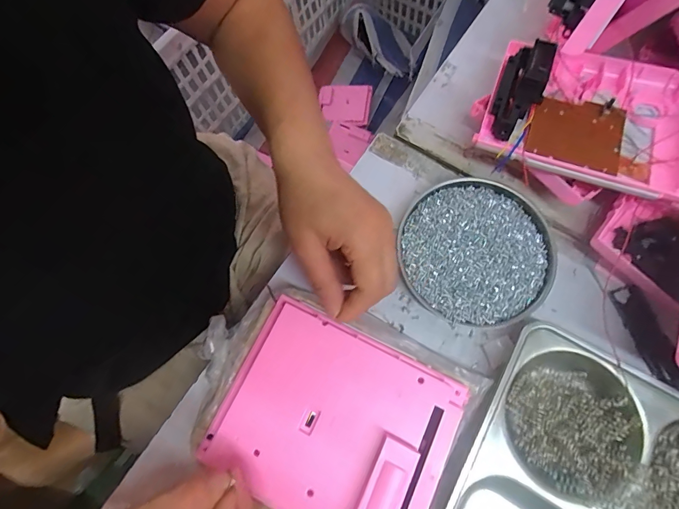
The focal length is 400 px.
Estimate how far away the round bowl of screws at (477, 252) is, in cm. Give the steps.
Edges: (397, 254), (556, 254)
Actual span ≈ 14.4 cm
Span in the image = 556 − 397 = 159 px
Distance from the camera = focal length × actual span ÷ span in the image = 400 × 14.4 ÷ 159 = 36.2 cm
